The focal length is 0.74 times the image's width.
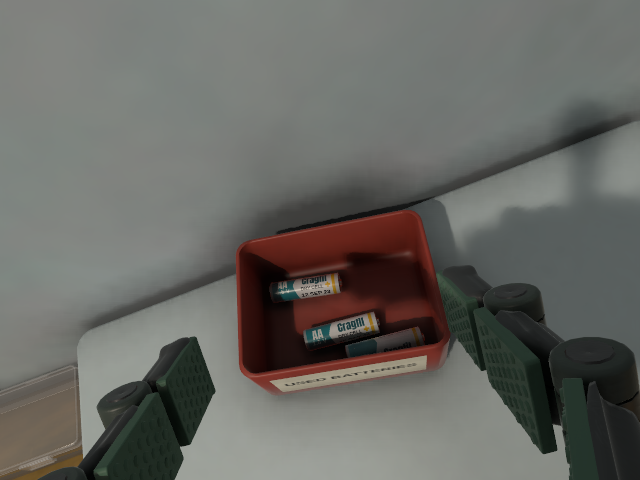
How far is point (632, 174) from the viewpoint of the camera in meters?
0.343

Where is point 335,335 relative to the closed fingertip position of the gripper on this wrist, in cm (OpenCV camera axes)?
(0.9, 2.3, 14.3)

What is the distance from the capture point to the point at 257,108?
0.251m

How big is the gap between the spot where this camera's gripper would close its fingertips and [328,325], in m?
0.148

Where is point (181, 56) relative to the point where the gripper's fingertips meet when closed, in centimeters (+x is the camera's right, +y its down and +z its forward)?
(-6.3, -12.0, 4.7)

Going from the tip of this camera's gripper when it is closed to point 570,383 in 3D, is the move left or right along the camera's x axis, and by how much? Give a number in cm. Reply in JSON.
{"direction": "right", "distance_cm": 4.8}

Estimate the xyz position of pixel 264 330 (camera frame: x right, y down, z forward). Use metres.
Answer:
(-0.038, 0.062, 0.330)

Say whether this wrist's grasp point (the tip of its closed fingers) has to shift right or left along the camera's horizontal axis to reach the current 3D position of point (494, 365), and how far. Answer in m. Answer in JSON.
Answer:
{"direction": "right", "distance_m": 0.046}

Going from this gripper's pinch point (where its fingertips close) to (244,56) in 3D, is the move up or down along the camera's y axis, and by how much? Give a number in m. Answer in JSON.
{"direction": "up", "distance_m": 0.124}

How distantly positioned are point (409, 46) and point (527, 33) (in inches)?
2.89

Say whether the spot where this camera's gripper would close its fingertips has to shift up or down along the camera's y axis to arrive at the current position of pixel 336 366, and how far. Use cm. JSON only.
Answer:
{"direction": "down", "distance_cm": 3.1}

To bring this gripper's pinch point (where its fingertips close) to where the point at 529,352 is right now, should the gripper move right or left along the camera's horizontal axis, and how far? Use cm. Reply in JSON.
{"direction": "right", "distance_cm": 4.6}

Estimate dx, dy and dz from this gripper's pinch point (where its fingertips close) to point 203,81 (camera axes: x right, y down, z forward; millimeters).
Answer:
(-56, -114, 61)

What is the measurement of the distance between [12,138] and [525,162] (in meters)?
0.346

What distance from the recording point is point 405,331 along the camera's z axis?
0.303 metres

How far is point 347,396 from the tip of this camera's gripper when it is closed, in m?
0.154

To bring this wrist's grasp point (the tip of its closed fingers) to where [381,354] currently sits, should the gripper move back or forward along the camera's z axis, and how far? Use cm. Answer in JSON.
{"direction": "forward", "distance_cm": 9.4}

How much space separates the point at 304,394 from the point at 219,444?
62 millimetres

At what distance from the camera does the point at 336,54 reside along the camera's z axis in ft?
0.782

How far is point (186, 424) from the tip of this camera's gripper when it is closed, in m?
0.050
